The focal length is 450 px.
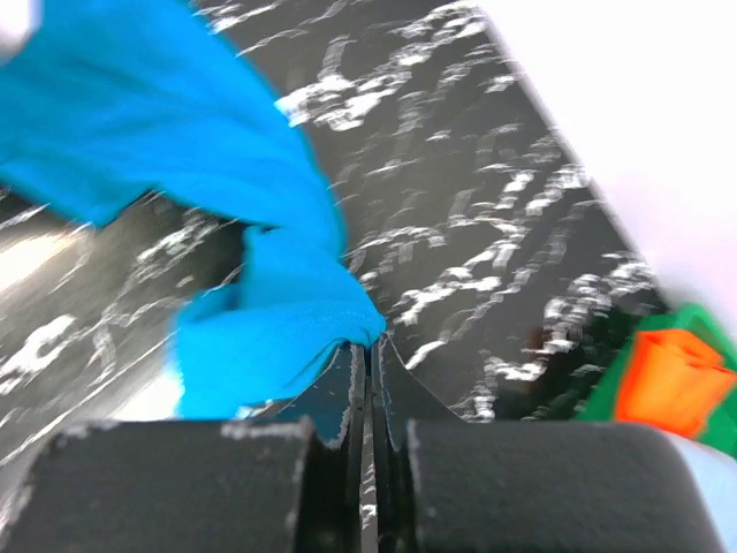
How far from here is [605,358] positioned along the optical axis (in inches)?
20.37

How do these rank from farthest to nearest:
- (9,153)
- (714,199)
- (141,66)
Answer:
(714,199) → (141,66) → (9,153)

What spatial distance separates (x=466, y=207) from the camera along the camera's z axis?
468 mm

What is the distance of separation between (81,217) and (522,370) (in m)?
0.44

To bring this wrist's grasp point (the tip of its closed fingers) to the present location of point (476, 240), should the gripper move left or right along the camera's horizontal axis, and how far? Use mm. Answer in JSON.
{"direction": "right", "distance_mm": 109}

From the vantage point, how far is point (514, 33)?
47.5cm

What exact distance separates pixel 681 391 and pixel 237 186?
0.45m

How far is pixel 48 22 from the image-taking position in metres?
0.33

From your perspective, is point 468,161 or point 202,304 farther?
point 468,161

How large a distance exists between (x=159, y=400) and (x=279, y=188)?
202mm

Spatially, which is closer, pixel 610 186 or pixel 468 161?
pixel 468 161

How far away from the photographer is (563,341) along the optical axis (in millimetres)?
500

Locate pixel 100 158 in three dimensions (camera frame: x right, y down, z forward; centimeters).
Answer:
(-21.3, -9.6, 34.8)

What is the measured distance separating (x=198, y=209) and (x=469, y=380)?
306mm

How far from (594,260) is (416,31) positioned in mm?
320

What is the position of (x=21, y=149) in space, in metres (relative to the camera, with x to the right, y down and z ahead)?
(-0.266, -0.100, 0.337)

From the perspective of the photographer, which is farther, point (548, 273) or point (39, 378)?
point (548, 273)

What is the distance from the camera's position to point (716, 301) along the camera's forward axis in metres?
0.49

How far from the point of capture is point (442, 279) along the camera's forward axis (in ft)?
1.50

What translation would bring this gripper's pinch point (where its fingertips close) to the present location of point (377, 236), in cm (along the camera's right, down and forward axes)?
(0.6, -6.2, 28.6)

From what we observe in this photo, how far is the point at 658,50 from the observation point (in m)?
0.38

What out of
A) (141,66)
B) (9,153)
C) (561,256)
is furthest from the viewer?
(561,256)

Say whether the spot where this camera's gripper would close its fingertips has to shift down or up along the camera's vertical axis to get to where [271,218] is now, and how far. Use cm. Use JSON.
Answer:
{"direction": "up", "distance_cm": 7.2}

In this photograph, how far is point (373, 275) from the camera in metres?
0.43

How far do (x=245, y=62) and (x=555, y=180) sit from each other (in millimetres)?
346

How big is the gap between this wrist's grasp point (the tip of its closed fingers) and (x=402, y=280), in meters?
0.29

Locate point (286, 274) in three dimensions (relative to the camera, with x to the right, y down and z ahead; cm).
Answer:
(-6.6, -0.5, 34.1)
